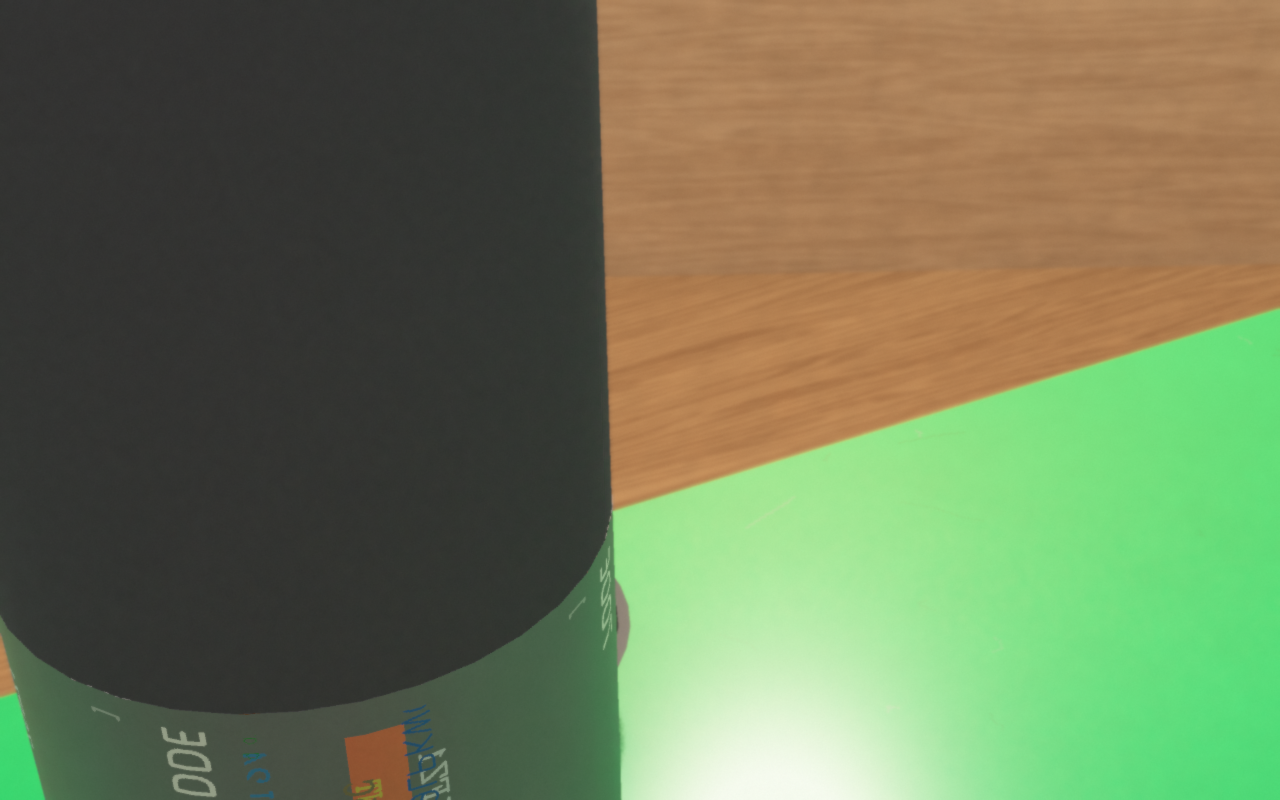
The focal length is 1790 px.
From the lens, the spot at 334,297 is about 192 millimetres away.
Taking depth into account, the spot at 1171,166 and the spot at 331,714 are 2379 millimetres apart.
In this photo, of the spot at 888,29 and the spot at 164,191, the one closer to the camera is the spot at 164,191.
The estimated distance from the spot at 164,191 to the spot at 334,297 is 21 millimetres.
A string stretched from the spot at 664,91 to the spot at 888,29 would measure 304 millimetres.
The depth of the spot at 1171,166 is 2446 millimetres.
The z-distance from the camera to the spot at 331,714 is 221 millimetres.
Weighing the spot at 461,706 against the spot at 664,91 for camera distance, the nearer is the spot at 461,706.
